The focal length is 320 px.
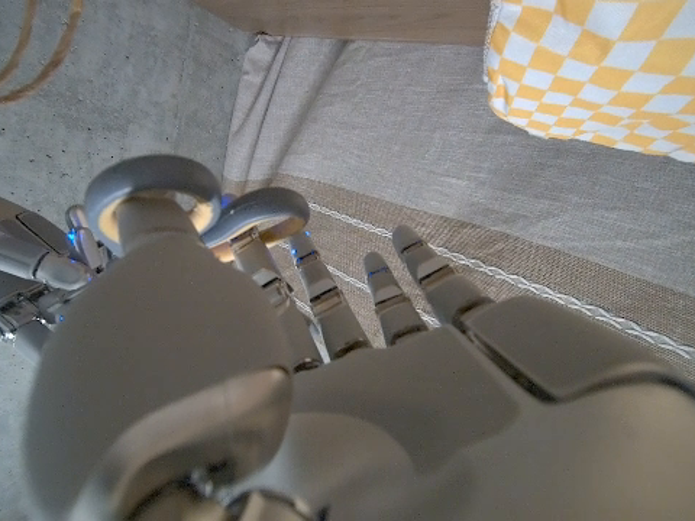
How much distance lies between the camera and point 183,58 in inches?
29.10

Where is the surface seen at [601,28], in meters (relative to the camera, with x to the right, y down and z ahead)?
(0.145, -0.124, 0.208)

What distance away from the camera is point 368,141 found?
639mm

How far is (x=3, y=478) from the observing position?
742 mm

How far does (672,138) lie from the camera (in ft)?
0.96

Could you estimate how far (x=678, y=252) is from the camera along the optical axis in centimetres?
40.1

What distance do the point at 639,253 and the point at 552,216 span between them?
0.10 meters

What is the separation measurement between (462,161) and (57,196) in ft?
2.69

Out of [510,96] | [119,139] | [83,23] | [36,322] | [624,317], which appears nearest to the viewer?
[36,322]

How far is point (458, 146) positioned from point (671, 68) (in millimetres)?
336

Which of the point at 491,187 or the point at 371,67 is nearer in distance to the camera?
the point at 491,187

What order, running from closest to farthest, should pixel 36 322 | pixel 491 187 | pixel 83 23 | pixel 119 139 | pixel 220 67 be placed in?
pixel 36 322, pixel 491 187, pixel 83 23, pixel 119 139, pixel 220 67

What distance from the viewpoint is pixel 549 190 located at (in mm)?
470

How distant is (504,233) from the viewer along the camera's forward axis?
50.1 cm

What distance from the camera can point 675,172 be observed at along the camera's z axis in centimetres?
40.4

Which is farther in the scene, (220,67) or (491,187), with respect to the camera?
(220,67)

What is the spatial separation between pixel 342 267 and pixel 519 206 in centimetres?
33.1

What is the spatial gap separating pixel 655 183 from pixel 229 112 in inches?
34.45

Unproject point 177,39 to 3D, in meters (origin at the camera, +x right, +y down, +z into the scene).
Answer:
(-0.395, -0.468, 0.716)

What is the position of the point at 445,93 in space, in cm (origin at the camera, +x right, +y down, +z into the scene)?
(15.5, -25.1, 55.5)

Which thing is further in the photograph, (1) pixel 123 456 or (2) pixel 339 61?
(2) pixel 339 61

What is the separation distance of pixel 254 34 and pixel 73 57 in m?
0.41

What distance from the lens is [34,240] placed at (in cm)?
23.6
